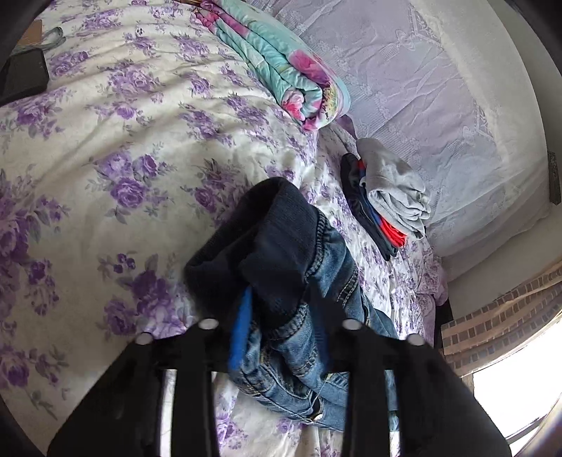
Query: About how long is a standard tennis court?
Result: About 23.8 metres
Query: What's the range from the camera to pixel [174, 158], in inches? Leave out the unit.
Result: 5.2
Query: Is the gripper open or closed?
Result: The gripper is open.
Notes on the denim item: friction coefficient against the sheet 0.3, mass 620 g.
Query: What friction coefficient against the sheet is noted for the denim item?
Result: The noted friction coefficient is 0.3.
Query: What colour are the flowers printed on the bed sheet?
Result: Purple
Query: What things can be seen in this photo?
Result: Crumpled jeans, a floral bed sheet, a rolled blanket, folded clothes, a curtain and the gripper's fingers
